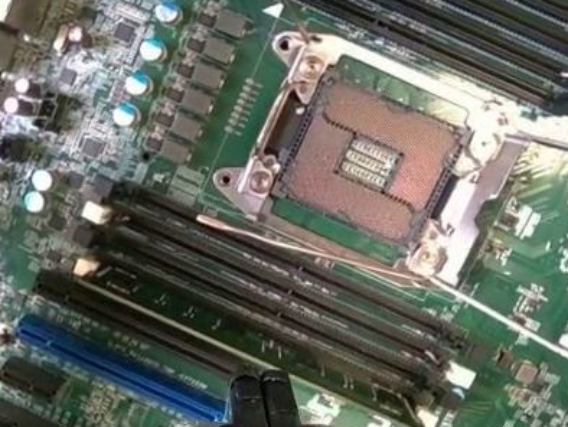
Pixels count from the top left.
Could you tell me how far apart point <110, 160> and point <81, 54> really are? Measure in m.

0.043 m

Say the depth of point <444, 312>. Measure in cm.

22.8 cm

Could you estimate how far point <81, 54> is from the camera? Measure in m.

0.213 m

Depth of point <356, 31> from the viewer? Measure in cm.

21.6 cm

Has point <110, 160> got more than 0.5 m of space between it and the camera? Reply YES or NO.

NO

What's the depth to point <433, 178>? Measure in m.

0.220 m

